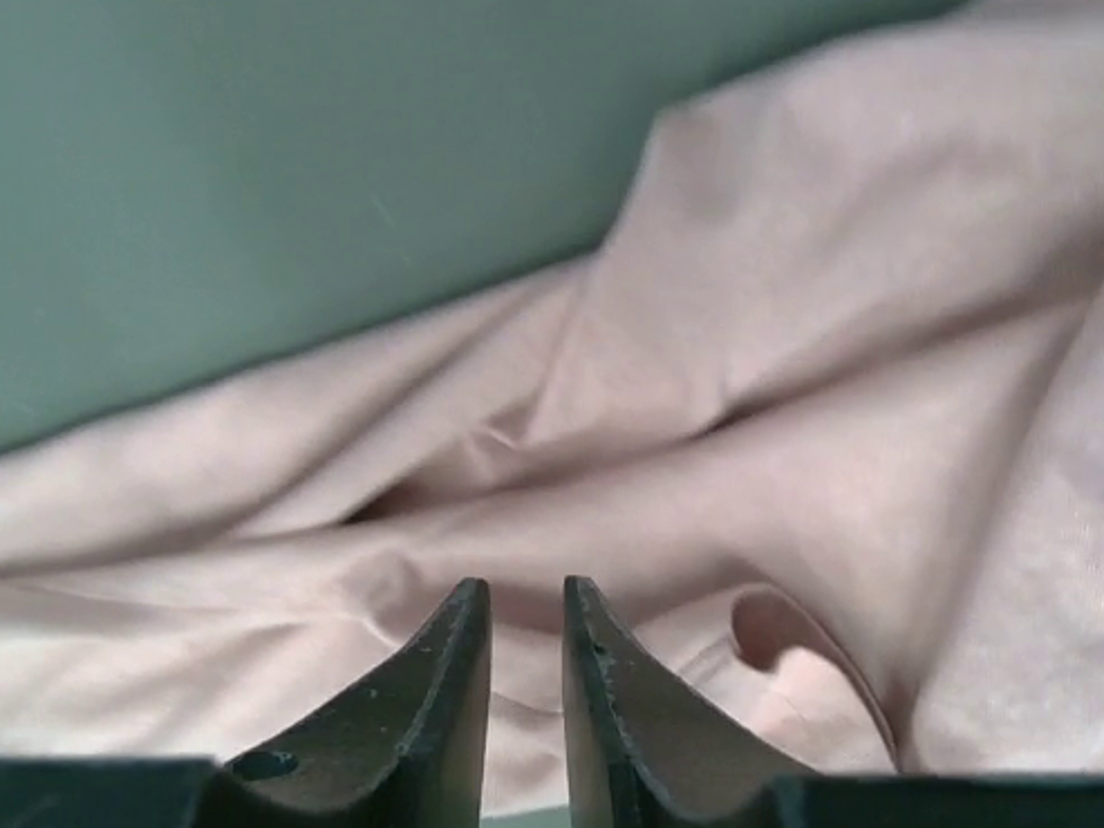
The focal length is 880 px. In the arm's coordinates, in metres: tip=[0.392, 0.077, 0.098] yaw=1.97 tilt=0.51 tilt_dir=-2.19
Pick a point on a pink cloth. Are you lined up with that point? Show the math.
Pink cloth: at (901, 361)
Spot straight below the gripper: (608, 441)
Offset right in the picture: about 0.061 m
Offset up in the picture: about 0.026 m
Picture right, in the arm's axes = (cos(yaw), sin(yaw)) = (cos(1.97), sin(1.97)) = (-0.389, 0.921)
Picture up, in the arm's axes = (-sin(yaw), cos(yaw)) = (-0.921, -0.389)
Move = offset right * picture right + offset up * picture up = 0.061 * (-0.389, 0.921) + 0.026 * (-0.921, -0.389) = (-0.048, 0.046) m
Target = tip + move = (0.392, 0.077) + (-0.048, 0.046) = (0.344, 0.123) m
Length of the move = sqrt((-0.048)^2 + 0.046^2) = 0.066 m
Lined up (within 0.02 m)? 0.066 >= 0.02, so no
